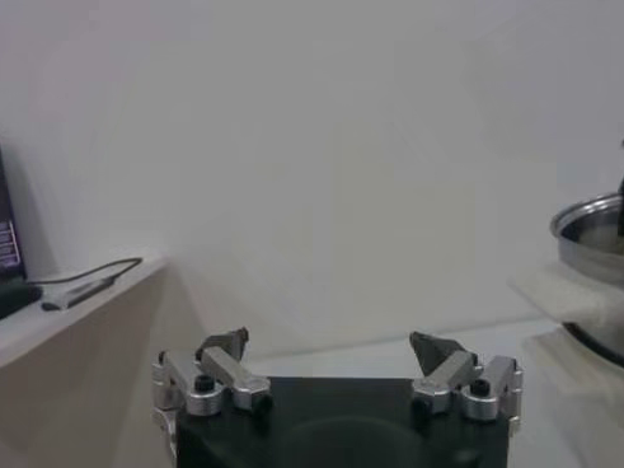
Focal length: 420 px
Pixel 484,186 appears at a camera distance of 24.2 inches.
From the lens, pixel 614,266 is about 9.8 inches away.
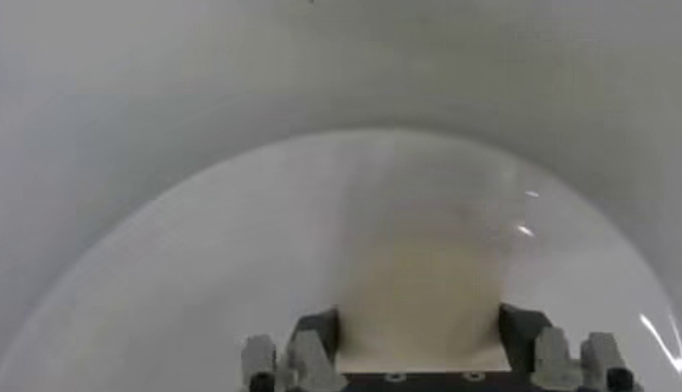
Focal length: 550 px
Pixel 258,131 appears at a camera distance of 9.2 inches.
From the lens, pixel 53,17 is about 8.9 inches away.
